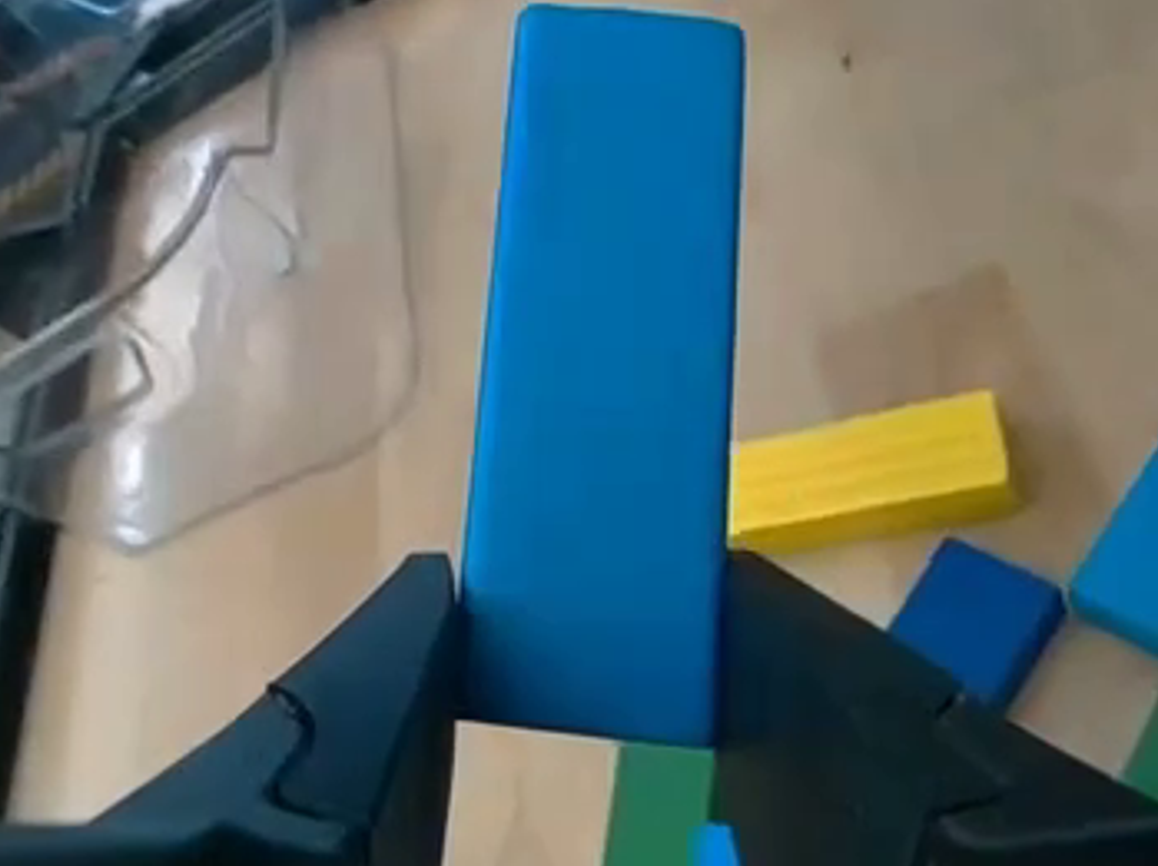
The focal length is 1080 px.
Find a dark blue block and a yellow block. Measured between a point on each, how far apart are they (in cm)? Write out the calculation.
Dark blue block: pixel (980, 615), depth ≈ 21.5 cm
Yellow block: pixel (897, 469), depth ≈ 23.8 cm
Gap across the image ≈ 2.9 cm
Depth gap = 23.8 - 21.5 = 2.3 cm
Total distance = sqrt(gap across the image^2 + depth gap^2) = sqrt(2.9^2 + 2.3^2) = 3.7 cm
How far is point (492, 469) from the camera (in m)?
0.100
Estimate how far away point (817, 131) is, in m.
0.316
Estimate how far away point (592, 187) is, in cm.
10.7
